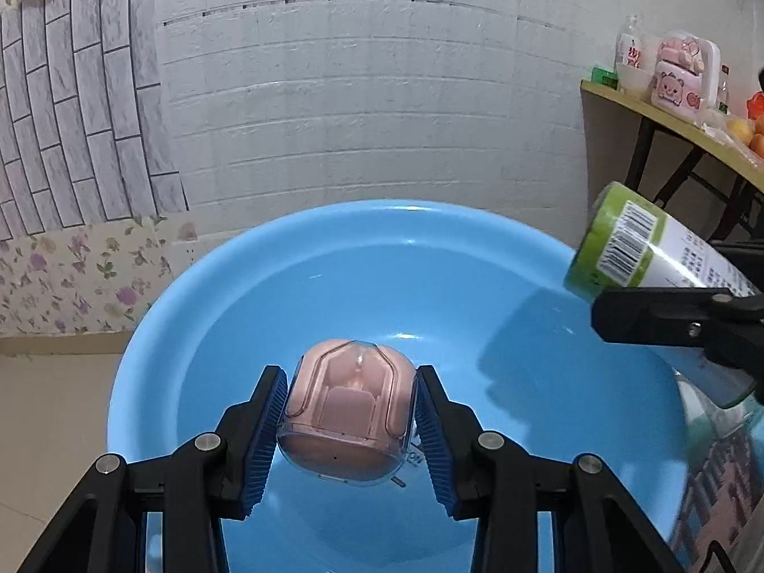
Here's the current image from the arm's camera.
* **camera-nearest of the small pink case near (348,416) and the blue basin near (458,288):** the small pink case
* **grip width for the small pink case near (348,416):** 1.4 inches
